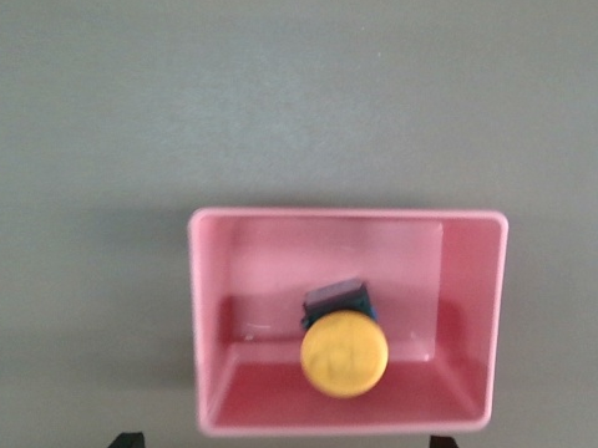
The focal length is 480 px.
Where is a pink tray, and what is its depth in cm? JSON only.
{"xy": [429, 265], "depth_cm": 29.3}
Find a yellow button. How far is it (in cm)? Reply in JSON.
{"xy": [343, 349], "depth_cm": 21.4}
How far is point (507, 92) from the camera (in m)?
0.28
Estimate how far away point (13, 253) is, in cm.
27.4
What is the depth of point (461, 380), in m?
0.27
